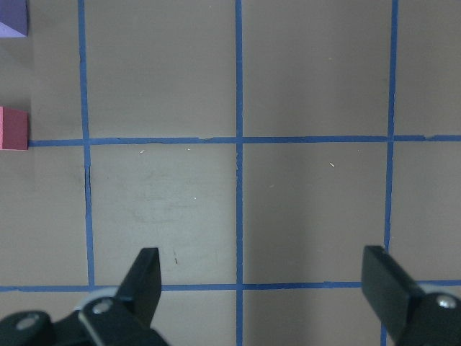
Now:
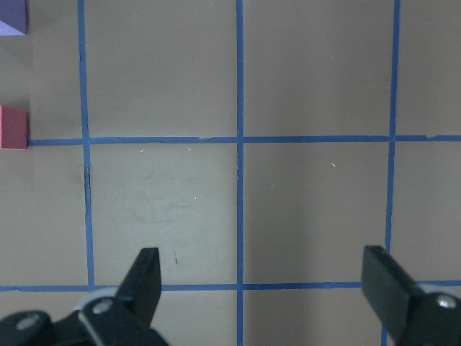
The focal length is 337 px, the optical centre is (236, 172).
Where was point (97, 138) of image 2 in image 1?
[97, 139]
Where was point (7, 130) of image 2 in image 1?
[8, 131]
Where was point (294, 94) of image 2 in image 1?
[293, 95]
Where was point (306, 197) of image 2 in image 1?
[305, 197]
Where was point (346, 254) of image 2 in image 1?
[346, 253]
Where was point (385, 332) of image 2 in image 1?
[384, 332]
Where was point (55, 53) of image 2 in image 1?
[55, 55]
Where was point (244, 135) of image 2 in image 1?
[243, 135]
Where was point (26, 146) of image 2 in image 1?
[27, 147]
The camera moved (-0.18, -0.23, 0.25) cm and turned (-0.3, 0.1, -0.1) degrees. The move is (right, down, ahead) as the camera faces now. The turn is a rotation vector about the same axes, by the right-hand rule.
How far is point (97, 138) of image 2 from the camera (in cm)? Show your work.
Match in image 1: (97, 139)
Lens distortion: small
With the camera's turn undone = (97, 139) rotated by (0.3, -0.1, 0.1) degrees = (96, 137)
Disparity in x = 96 - 97 = -1 px, too small to triangulate
Depth by eye ≈ 51.6 cm
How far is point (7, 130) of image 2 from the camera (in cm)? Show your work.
Match in image 1: (8, 131)
Lens distortion: small
With the camera's turn undone = (8, 131) rotated by (0.3, -0.1, 0.1) degrees = (7, 129)
Disparity in y = 129 - 130 = -1 px, too small to triangulate
Depth by eye ≈ 46.9 cm
